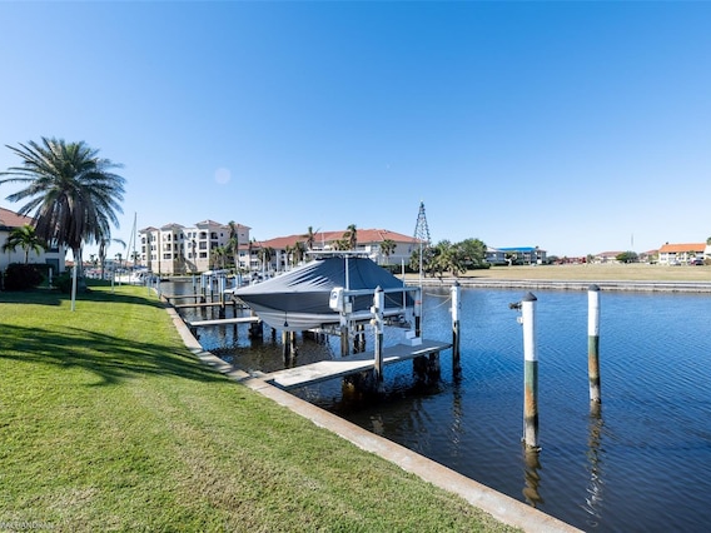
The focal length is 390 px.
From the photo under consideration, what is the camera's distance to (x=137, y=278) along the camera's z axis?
68258 mm

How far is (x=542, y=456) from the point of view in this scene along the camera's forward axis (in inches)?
370

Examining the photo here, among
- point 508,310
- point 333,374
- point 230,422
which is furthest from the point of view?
point 508,310

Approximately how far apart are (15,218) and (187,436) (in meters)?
46.6

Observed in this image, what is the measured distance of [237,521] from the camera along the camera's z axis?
408 centimetres

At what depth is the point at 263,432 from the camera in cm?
648

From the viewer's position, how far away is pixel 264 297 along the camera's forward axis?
1682cm

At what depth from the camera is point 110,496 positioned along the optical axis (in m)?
4.23

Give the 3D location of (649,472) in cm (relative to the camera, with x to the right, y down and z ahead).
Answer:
(644, 453, 877)

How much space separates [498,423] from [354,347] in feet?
37.8

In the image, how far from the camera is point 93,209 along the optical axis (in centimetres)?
2691

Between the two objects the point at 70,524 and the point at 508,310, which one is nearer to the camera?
the point at 70,524

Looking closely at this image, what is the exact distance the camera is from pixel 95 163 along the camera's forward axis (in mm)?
28404

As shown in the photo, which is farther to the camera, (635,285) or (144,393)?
(635,285)

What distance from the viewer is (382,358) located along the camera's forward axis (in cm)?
1414

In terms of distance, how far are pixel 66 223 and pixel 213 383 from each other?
2367 cm

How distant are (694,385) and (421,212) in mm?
26060

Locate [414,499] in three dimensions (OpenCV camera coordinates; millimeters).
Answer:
(741, 2929, 4925)

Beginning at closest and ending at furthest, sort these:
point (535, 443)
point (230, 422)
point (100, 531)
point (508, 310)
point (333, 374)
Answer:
point (100, 531) < point (230, 422) < point (535, 443) < point (333, 374) < point (508, 310)

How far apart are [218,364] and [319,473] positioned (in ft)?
25.2

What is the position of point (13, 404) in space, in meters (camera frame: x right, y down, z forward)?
(-5.40, 2.19, 6.04)

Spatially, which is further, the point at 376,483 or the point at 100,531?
the point at 376,483

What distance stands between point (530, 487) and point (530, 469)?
2.35 feet
